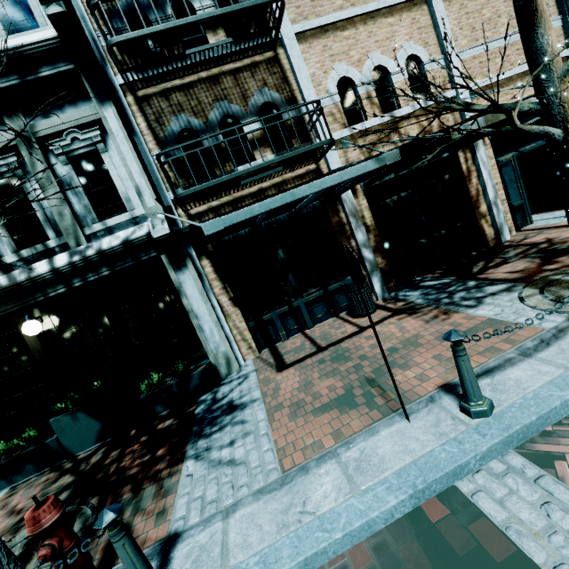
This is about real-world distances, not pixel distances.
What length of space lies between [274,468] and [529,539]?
2200 mm

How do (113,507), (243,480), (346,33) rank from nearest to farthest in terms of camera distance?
(113,507)
(243,480)
(346,33)

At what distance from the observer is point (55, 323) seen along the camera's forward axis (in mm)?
5941

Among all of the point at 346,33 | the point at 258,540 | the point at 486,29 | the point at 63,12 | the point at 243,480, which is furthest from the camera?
the point at 486,29

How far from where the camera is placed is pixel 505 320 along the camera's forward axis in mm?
4172

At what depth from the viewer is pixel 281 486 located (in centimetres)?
291

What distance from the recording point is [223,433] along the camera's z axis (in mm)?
4262

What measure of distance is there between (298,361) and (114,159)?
224 inches

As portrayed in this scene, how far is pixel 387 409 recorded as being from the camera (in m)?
3.42

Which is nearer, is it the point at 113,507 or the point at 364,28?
the point at 113,507

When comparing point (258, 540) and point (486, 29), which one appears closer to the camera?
point (258, 540)

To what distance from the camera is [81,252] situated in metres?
5.64

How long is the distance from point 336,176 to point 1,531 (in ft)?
23.2

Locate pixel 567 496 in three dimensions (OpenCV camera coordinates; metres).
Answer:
(2.01, 1.50, 2.02)

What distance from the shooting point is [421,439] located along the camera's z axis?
2.79m

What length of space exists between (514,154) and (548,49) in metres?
5.90

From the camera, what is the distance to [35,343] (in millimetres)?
5844

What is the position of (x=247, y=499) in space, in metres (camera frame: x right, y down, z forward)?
(-0.38, 2.21, 2.93)

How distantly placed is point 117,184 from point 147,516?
5826mm

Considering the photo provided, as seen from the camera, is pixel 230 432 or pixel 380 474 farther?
pixel 230 432

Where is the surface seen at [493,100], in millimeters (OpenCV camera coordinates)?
(2308, -2024, 3137)

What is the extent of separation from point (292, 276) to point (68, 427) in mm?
5482

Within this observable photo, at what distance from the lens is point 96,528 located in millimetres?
2174
